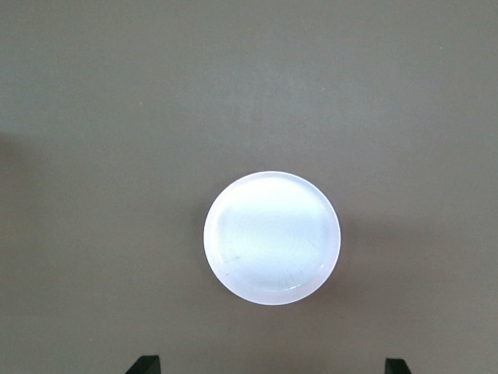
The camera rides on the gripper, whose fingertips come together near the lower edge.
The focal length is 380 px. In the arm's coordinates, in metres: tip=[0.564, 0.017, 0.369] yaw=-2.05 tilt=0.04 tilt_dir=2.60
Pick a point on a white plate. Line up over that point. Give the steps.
White plate: pixel (271, 226)
Where the gripper would land: (291, 229)
Offset right in the picture ≈ -0.027 m
Offset up in the picture ≈ 0.004 m
Picture right, in the arm's axes = (cos(yaw), sin(yaw)) = (cos(-2.05), sin(-2.05)) = (-0.461, -0.887)
Picture up, in the arm's axes = (-sin(yaw), cos(yaw)) = (0.887, -0.461)
Move = offset right * picture right + offset up * picture up = -0.027 * (-0.461, -0.887) + 0.004 * (0.887, -0.461) = (0.016, 0.022) m
Goal = tip + move = (0.564, 0.017) + (0.016, 0.022) = (0.580, 0.039) m
Distance to move = sqrt(0.016^2 + 0.022^2) = 0.027 m
Already lined up (within 0.02 m)? 0.027 >= 0.02, so no
